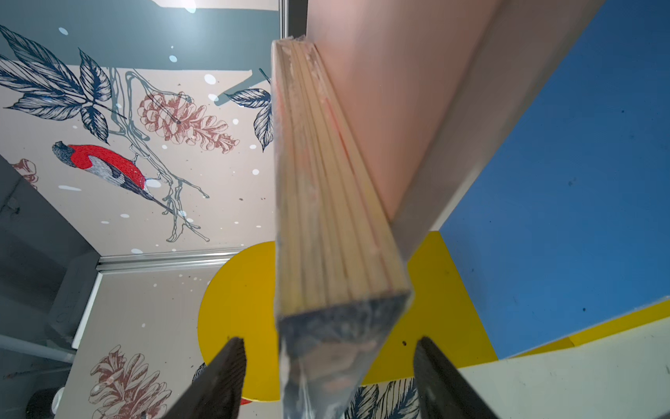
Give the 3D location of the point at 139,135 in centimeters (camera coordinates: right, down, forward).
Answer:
(-36.9, -13.1, 48.4)

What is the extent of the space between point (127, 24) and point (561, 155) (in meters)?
0.56

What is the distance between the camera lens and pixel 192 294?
2.489 feet

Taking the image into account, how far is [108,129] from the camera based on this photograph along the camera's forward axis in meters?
0.47

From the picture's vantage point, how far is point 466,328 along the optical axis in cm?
39.2

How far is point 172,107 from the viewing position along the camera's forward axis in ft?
1.48

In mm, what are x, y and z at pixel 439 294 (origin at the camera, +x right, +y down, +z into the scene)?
(160, 121, 416)

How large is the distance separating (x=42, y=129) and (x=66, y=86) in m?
0.11

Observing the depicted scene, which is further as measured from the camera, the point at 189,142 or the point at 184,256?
the point at 184,256

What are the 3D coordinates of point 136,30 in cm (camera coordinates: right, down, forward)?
(-28.0, -23.7, 35.6)

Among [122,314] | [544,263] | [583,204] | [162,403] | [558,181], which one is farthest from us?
[122,314]

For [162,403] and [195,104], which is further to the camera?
[162,403]

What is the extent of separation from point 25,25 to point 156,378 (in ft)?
2.26

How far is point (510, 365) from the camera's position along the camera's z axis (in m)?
0.53

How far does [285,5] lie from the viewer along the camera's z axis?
309mm

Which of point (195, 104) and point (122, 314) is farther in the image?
point (122, 314)

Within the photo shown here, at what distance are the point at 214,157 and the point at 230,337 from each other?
13.79 inches

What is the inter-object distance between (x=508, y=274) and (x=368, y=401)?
0.53 meters

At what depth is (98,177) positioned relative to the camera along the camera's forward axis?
1.781 feet

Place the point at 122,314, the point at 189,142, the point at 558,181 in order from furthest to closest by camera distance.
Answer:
the point at 122,314, the point at 189,142, the point at 558,181

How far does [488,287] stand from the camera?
384 millimetres

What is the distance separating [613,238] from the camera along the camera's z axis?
0.24 meters

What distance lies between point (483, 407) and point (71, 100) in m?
0.62
